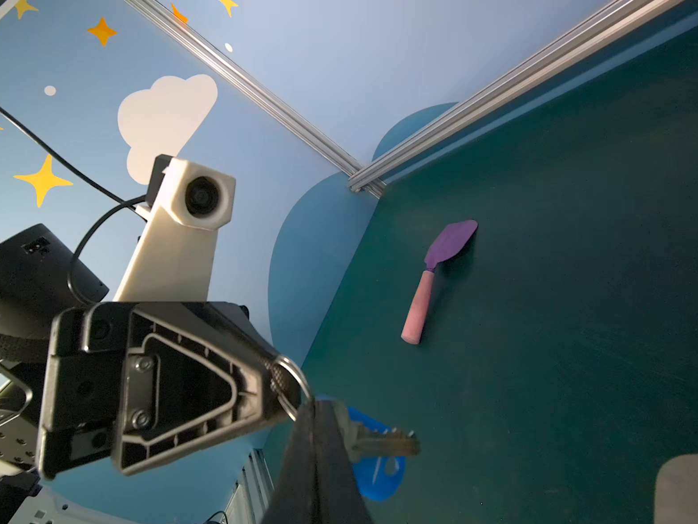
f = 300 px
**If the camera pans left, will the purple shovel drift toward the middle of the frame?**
no

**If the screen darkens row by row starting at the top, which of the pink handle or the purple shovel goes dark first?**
the purple shovel

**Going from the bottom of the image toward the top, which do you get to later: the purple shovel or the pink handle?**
the purple shovel

